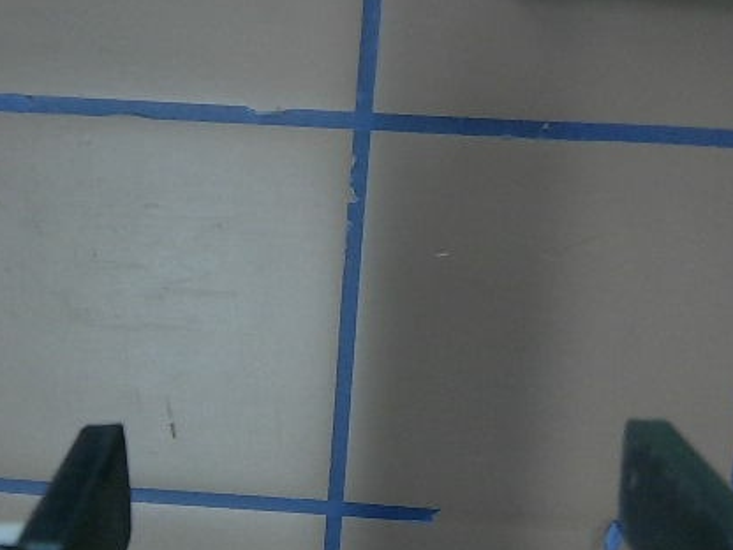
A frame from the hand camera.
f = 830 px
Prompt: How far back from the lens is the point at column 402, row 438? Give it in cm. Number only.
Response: 50.5

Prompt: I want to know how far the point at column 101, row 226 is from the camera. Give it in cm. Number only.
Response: 47.1

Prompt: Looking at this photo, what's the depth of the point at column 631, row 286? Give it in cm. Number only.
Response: 48.3

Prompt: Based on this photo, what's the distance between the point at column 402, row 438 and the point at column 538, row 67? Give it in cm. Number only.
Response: 22.9

